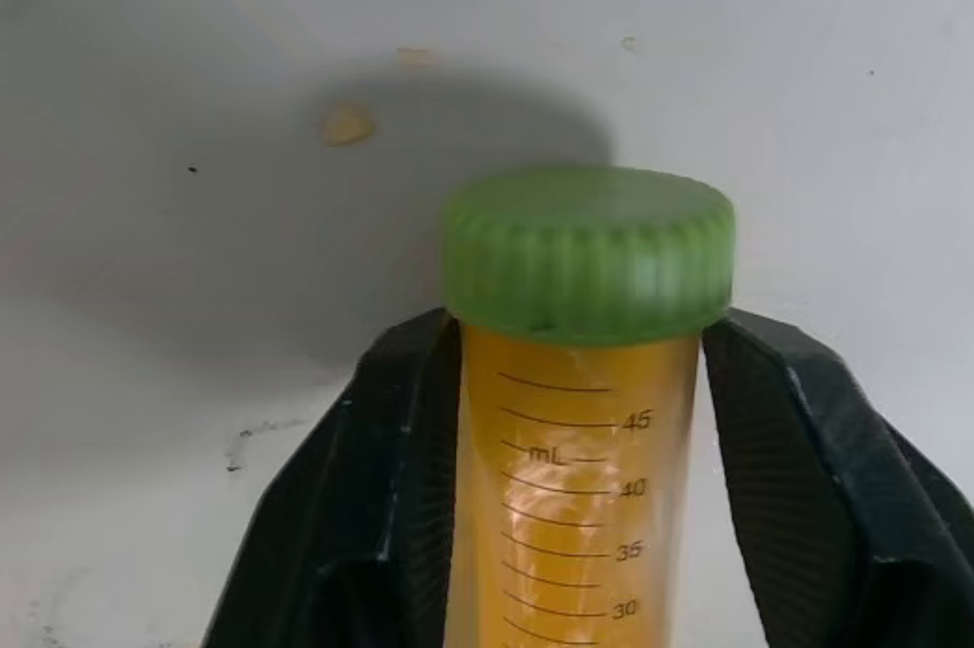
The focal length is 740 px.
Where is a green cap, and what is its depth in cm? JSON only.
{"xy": [563, 256], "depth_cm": 8.1}
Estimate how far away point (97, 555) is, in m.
0.106
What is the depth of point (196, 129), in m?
0.089
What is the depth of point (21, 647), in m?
0.108
